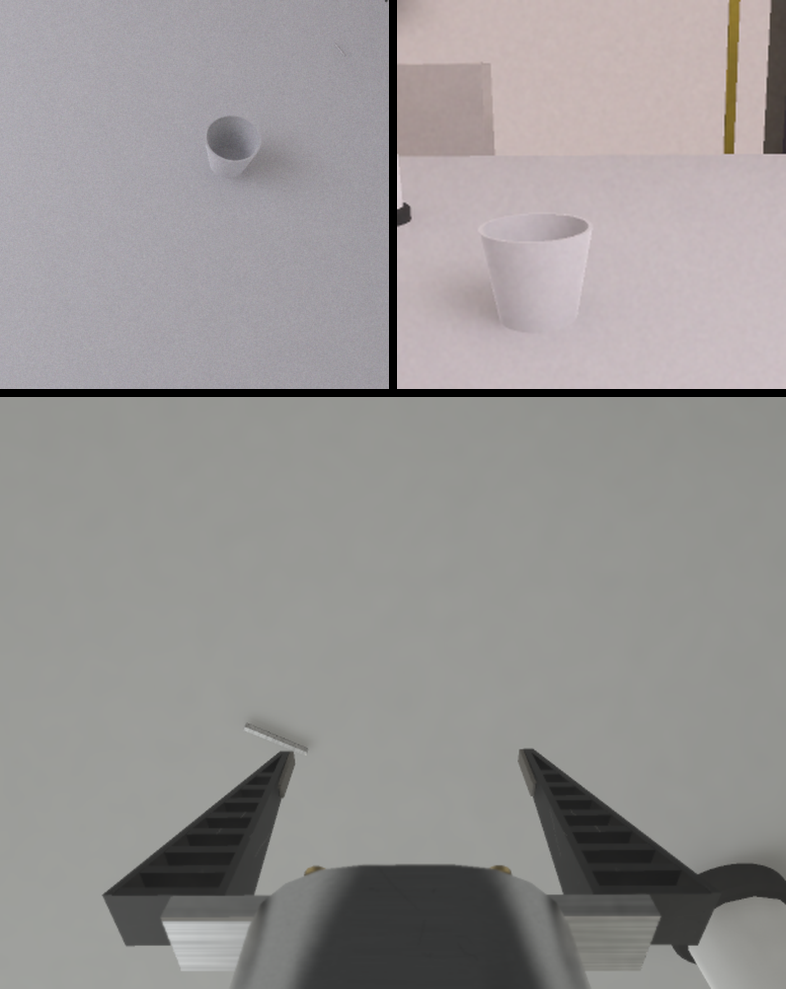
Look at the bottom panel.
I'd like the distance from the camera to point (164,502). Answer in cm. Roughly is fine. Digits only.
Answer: 21
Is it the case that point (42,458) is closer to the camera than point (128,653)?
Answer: yep
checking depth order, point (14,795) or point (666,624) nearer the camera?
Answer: point (666,624)
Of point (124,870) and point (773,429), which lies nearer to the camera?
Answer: point (773,429)
